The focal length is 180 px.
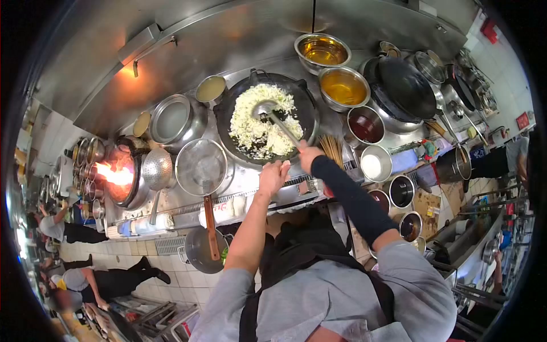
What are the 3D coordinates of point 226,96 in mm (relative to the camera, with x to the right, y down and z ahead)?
(-234, -369, 795)

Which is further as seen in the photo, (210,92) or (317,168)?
(210,92)

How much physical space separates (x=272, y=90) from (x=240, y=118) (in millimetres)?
209

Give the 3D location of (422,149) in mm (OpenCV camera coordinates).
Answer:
(809, -117, 692)

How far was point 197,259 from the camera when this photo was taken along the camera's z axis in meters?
0.943

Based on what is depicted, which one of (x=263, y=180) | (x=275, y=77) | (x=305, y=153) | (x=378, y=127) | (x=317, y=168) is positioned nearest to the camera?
(x=317, y=168)

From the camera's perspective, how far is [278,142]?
2.516 feet

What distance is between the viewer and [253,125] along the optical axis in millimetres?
842

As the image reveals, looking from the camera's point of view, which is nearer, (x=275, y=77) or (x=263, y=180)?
(x=263, y=180)

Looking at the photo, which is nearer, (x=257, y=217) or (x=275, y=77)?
(x=257, y=217)

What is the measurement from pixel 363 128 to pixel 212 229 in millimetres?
863

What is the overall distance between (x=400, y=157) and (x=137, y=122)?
1647 millimetres

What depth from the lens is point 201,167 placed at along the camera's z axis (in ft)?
2.982

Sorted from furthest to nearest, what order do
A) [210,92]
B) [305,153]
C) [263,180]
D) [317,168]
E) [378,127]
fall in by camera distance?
[210,92] > [378,127] > [263,180] > [305,153] > [317,168]

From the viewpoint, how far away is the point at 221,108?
79.0cm

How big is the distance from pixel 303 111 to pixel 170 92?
1110mm

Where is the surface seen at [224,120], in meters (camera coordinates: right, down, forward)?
(-0.233, -0.238, 0.791)

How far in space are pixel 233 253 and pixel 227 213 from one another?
0.347 meters

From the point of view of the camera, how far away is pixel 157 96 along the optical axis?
1.121 m

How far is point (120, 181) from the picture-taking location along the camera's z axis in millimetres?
823

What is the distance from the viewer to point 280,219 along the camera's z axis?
161.9 cm

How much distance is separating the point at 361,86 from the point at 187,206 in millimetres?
1110

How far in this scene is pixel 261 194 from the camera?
57.9cm
